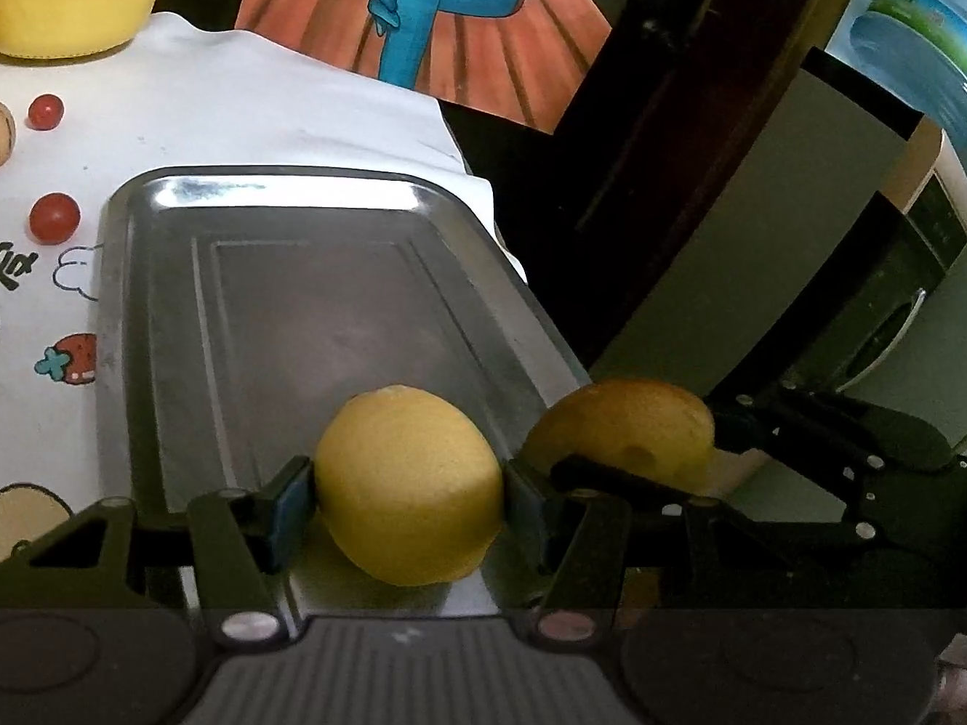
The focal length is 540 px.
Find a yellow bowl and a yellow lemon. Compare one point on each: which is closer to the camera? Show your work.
Yellow bowl: at (73, 0), depth ≈ 28.1 cm
Yellow lemon: at (407, 483), depth ≈ 13.5 cm
Depths: 13.5 < 28.1
Answer: yellow lemon
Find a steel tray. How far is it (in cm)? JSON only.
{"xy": [287, 301], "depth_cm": 23.6}
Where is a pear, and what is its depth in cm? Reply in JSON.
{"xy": [622, 432], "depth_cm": 16.6}
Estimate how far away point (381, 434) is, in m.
0.143
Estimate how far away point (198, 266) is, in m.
0.233
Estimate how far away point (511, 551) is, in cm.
18.5
